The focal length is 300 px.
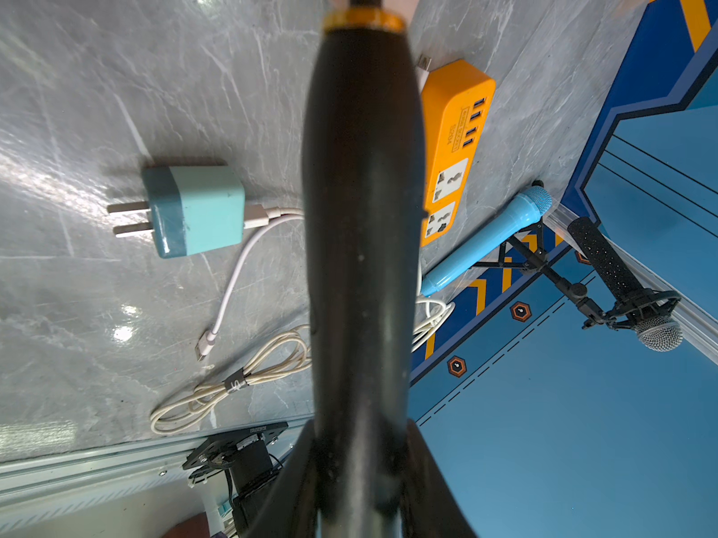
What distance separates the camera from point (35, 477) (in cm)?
28.3

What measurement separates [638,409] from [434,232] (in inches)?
24.43

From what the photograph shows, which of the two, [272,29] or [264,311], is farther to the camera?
[264,311]

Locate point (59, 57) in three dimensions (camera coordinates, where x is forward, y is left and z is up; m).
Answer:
(0.111, 0.111, 0.074)

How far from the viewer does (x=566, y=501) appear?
59.0 cm

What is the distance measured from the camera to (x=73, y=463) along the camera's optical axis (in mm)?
302

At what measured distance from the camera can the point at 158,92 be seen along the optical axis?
135 mm

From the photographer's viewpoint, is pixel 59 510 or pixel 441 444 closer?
pixel 59 510

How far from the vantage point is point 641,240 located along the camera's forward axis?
60.0cm

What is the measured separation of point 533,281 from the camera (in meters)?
0.73

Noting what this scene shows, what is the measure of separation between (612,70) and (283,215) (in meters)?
0.45

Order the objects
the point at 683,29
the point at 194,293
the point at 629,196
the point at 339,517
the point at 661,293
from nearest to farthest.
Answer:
the point at 339,517
the point at 194,293
the point at 683,29
the point at 661,293
the point at 629,196

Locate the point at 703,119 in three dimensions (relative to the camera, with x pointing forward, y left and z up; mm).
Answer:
(377, -440, 178)

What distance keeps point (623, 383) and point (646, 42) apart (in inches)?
22.51

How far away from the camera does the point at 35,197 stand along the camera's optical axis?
0.14 metres

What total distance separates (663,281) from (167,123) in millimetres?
874

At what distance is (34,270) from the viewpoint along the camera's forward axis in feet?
0.52
